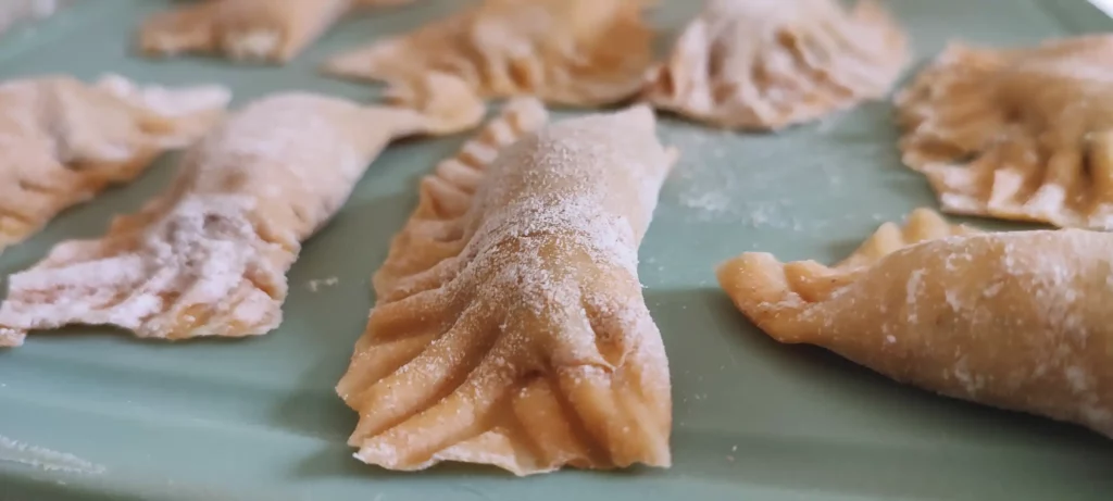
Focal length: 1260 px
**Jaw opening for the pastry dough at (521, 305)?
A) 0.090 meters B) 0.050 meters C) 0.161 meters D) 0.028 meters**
B)

